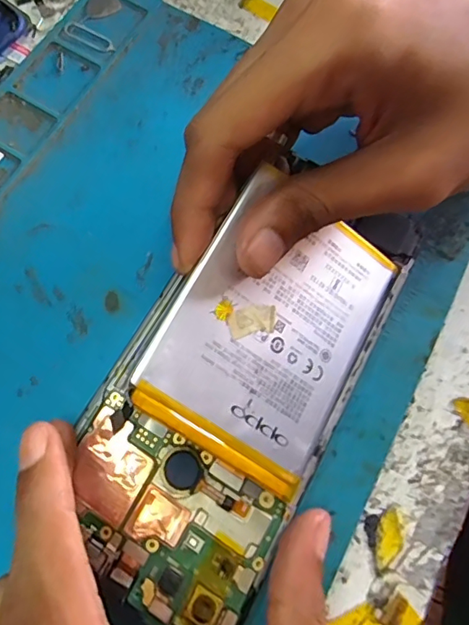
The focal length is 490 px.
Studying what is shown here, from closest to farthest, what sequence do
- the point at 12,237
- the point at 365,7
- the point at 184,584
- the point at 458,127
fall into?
the point at 365,7 → the point at 458,127 → the point at 184,584 → the point at 12,237

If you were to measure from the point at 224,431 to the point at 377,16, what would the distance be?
11.7 centimetres

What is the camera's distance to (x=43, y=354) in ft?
0.56

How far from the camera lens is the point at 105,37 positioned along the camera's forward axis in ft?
0.65

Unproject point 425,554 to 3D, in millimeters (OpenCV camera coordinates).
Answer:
(58, 73, 172)

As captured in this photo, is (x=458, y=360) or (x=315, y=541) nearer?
(x=315, y=541)

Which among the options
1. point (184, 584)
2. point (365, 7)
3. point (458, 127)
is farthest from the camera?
point (184, 584)

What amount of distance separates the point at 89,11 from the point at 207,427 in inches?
7.35

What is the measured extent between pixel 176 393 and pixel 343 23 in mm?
105

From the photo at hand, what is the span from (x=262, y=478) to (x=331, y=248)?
0.07 m

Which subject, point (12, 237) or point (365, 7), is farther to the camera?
point (12, 237)

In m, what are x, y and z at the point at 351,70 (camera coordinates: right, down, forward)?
(0.028, -0.059, 0.115)

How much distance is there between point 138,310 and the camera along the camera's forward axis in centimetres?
17.7

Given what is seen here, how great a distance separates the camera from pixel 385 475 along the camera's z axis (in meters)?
0.18

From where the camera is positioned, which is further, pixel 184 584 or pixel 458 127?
pixel 184 584

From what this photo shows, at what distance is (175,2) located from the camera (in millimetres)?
209

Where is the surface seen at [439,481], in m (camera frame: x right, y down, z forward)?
(0.065, 0.053, 0.177)

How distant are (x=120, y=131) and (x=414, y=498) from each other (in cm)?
17.0

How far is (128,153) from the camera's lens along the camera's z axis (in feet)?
0.62

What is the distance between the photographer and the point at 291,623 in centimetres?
14.5

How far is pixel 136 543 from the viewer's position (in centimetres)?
15.4

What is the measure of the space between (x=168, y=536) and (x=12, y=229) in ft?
0.39

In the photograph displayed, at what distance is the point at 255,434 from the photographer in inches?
6.10
